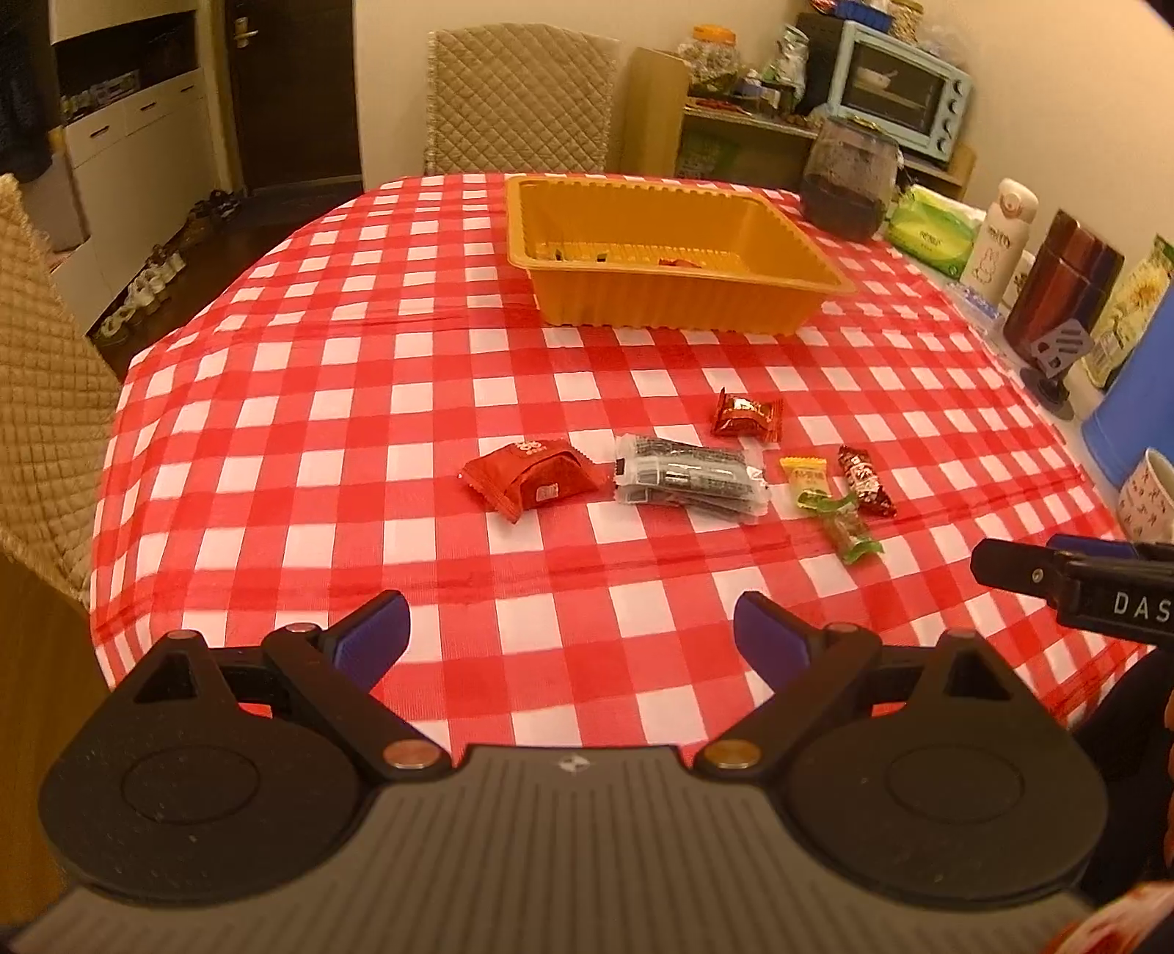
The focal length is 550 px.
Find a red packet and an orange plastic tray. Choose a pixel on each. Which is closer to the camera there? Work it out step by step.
Red packet: at (523, 475), depth ≈ 28.0 cm
Orange plastic tray: at (768, 282), depth ≈ 36.7 cm
Compare the depths: 28.0 < 36.7
Closer to the camera: red packet
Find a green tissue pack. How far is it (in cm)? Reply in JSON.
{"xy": [931, 227], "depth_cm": 61.9}
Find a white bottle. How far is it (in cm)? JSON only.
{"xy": [1000, 243], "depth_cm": 49.7}
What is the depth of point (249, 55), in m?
1.957
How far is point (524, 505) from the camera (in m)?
0.285
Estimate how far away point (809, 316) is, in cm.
41.9
